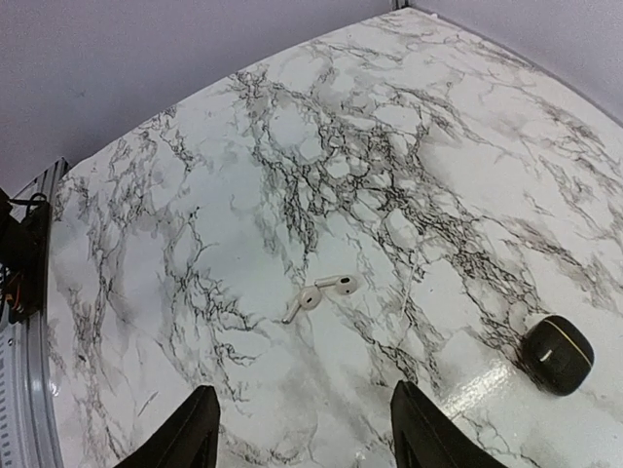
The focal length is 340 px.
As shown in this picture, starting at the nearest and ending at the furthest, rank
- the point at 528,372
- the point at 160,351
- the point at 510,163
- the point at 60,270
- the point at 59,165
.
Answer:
1. the point at 528,372
2. the point at 160,351
3. the point at 510,163
4. the point at 60,270
5. the point at 59,165

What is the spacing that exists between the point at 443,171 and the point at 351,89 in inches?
6.73

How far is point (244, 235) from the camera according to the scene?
11.73 inches

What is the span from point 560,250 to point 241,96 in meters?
0.42

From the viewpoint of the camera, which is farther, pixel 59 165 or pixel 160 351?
pixel 59 165

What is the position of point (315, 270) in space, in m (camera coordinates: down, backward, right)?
(0.030, -0.262, 0.010)

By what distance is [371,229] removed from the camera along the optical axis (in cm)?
27.2

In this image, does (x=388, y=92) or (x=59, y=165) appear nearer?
(x=388, y=92)

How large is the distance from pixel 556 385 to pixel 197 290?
0.28 metres

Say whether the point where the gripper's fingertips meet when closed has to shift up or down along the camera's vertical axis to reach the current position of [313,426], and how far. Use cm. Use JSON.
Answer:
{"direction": "down", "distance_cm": 7.7}

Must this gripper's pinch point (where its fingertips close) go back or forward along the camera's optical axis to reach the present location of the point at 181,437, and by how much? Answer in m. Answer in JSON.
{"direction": "back", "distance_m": 0.029}

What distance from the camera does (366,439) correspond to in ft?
0.61

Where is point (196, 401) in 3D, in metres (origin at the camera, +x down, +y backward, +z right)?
(0.046, -0.080, -0.029)

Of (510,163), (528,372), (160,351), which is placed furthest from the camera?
(510,163)

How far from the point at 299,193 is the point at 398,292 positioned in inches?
5.17

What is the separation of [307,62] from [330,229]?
0.30 metres

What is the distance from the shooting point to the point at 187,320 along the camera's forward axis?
0.26m

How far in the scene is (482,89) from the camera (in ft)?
1.13

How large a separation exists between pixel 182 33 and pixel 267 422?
21.68 inches

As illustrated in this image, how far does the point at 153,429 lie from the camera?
214 mm

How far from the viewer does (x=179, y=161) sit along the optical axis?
385 mm

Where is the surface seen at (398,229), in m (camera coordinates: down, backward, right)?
(-0.002, -0.266, 0.077)

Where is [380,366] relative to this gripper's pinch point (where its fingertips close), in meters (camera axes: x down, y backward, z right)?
(0.039, -0.117, 0.051)

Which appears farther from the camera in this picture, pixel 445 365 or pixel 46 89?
pixel 46 89

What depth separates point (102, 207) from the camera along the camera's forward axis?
0.38 m

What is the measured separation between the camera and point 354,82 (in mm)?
396

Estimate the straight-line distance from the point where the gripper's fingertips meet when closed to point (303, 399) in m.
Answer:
0.13
